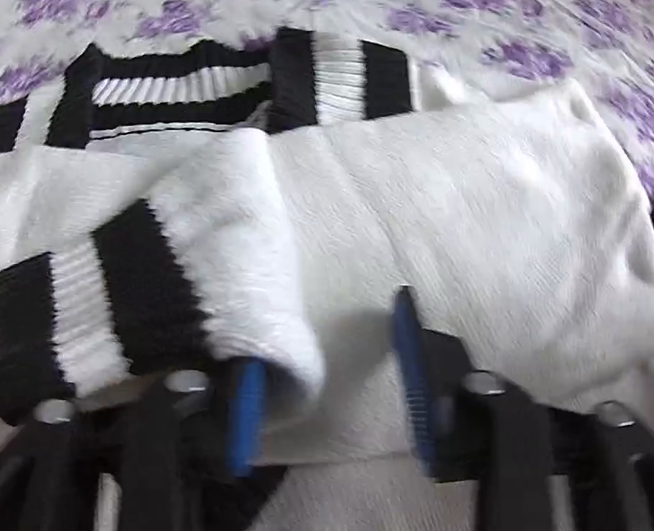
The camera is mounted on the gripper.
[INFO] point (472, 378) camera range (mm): 85
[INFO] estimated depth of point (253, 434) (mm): 81
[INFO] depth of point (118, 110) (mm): 181
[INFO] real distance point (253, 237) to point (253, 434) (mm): 57
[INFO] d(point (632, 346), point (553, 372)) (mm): 39
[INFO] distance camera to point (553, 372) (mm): 128
